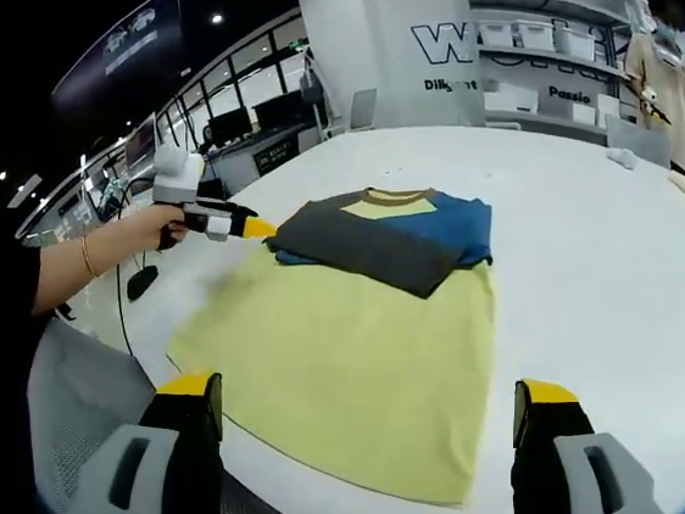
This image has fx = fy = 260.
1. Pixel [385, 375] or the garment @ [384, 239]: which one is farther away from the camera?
garment @ [384, 239]
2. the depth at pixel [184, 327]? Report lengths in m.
0.306
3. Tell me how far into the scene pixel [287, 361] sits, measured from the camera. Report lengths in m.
0.228
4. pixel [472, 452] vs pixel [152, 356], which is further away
pixel [152, 356]
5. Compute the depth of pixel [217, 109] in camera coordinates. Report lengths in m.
3.852
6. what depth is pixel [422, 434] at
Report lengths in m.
0.146
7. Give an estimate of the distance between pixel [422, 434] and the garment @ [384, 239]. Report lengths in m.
0.247
